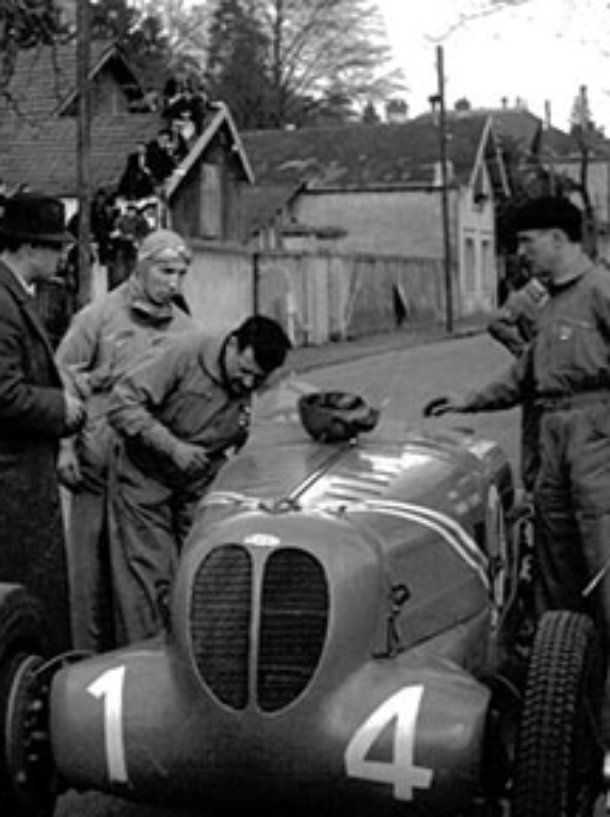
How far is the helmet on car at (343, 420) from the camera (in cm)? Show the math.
Endpoints: (299, 416), (380, 416)
Real size: about 26.9 cm
Size in the image = 380 - 299 = 81 px
Focal length: about 1630 px
Depth = focal length * real size / size in the image = 1630 * 26.9 / 81 = 541.3 cm
